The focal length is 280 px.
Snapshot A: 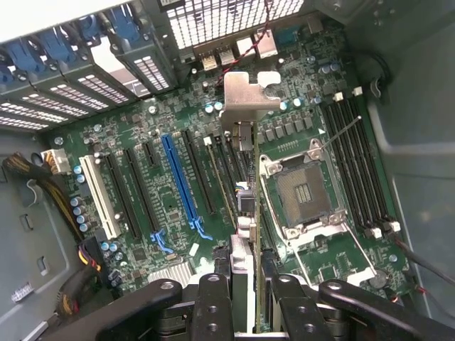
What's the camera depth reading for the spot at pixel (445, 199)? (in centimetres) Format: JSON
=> {"estimate_cm": 22.7}
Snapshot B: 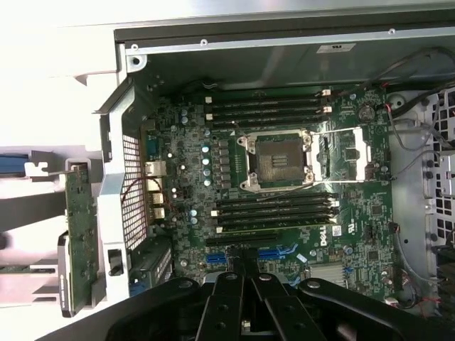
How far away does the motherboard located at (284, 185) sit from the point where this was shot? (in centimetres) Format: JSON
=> {"estimate_cm": 35.1}
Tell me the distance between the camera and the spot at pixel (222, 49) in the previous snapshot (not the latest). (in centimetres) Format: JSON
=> {"estimate_cm": 26.5}
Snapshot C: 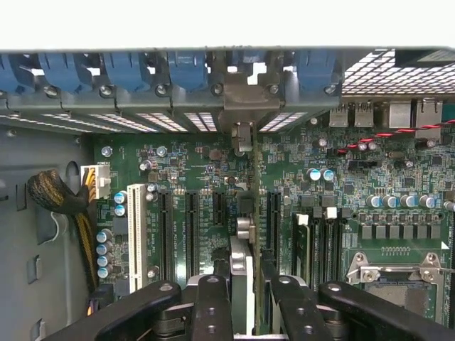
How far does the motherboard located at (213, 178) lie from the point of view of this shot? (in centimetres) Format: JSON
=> {"estimate_cm": 21.2}
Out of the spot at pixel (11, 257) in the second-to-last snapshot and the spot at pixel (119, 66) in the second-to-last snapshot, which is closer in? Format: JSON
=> {"estimate": "spot at pixel (119, 66) in the second-to-last snapshot"}
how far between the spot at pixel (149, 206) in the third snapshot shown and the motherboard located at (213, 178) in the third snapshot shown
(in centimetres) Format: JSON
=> {"estimate_cm": 5.3}
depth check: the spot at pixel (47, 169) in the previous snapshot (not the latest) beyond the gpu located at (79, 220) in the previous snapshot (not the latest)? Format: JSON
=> {"estimate": false}
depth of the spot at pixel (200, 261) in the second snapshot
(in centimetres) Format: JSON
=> {"estimate_cm": 35.4}
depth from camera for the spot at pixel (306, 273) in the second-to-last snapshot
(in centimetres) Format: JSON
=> {"estimate_cm": 35.6}
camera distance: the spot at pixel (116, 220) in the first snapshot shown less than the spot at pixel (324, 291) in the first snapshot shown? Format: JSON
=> {"estimate": false}
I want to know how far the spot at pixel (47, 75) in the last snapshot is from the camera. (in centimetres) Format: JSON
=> {"estimate_cm": 9.0}
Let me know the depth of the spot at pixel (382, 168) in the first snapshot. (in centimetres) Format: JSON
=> {"estimate_cm": 29.5}
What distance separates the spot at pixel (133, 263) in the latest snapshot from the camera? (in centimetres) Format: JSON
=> {"estimate_cm": 20.1}
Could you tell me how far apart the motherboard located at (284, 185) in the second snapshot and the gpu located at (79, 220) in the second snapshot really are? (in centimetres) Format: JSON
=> {"estimate_cm": 24.2}
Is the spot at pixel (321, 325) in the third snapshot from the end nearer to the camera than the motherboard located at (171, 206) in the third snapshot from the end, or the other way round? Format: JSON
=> {"estimate": "spot at pixel (321, 325) in the third snapshot from the end"}
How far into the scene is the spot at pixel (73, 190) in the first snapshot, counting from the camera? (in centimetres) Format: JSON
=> {"estimate_cm": 28.4}
